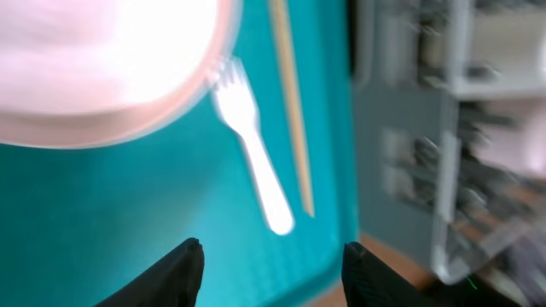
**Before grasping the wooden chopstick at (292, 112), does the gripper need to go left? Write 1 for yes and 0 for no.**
0

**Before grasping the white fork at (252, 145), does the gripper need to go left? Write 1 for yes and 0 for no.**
1

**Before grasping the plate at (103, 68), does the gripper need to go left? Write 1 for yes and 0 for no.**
1

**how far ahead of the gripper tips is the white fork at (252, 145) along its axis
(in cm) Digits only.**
12.8

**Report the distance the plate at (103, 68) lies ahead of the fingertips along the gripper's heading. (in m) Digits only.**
0.096

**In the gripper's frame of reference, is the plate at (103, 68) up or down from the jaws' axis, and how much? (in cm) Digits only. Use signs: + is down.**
-4.6

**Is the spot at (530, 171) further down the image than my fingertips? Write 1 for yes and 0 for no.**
0

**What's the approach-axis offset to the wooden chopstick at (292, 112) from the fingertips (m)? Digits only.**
0.153

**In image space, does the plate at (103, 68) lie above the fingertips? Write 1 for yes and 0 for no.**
1

